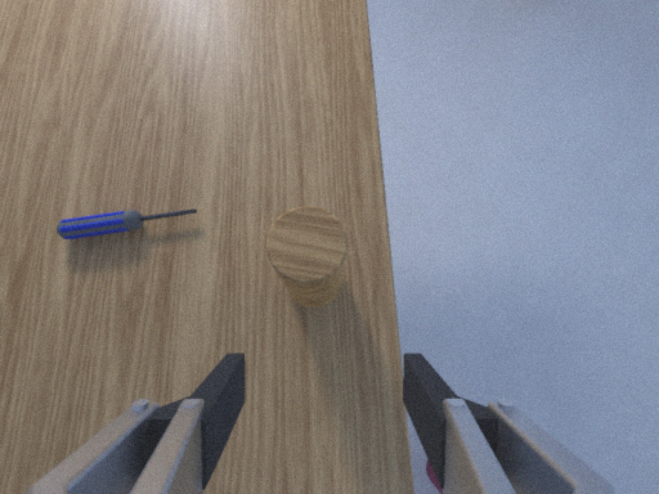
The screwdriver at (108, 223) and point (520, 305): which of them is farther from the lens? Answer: Point (520, 305).
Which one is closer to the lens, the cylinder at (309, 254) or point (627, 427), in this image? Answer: The cylinder at (309, 254).
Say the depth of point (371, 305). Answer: About 26 centimetres.
